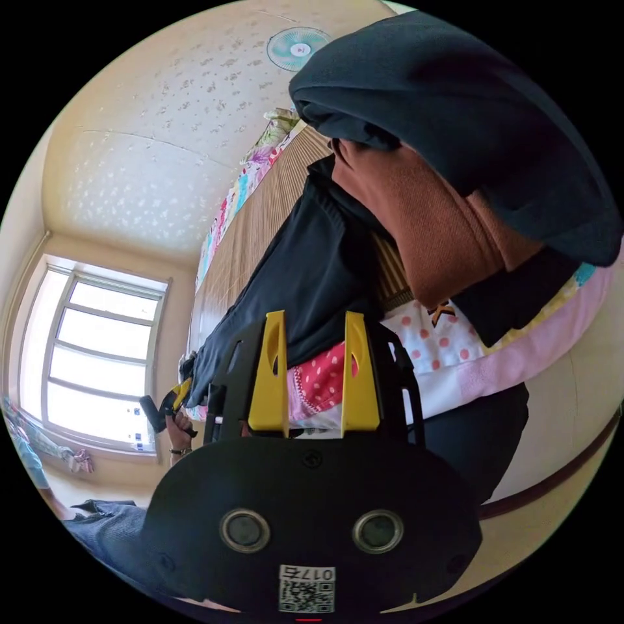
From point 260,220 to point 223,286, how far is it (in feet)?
1.074

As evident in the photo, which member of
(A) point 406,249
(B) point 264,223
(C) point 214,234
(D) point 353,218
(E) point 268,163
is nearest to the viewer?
(A) point 406,249

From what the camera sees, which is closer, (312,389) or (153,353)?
(312,389)

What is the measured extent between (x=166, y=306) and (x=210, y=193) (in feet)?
4.402

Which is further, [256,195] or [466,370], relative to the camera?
[256,195]

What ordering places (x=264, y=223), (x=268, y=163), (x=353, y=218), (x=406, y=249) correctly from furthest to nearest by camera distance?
(x=268, y=163) → (x=264, y=223) → (x=353, y=218) → (x=406, y=249)

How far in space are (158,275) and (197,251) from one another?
1.947 ft

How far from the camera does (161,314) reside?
1.646 metres

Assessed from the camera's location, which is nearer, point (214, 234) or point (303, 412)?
point (303, 412)

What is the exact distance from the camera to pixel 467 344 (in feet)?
0.392

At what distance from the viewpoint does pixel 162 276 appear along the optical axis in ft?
5.879

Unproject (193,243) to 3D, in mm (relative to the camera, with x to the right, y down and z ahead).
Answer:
(-1416, -901, 1798)

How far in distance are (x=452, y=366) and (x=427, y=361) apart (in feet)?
0.082

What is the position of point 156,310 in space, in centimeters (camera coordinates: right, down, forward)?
(-193.7, -10.6, 177.4)

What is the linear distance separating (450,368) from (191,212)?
220.7 cm

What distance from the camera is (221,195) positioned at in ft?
4.530

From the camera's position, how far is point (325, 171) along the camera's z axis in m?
0.240

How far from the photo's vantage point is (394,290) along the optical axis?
18.4cm

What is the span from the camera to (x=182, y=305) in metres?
1.857

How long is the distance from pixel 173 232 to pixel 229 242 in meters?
1.498

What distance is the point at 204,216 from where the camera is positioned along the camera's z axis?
1.526 m

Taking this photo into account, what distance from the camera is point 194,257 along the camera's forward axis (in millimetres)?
1985

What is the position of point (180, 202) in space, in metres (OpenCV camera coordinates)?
(-1.300, -1.149, 1.297)
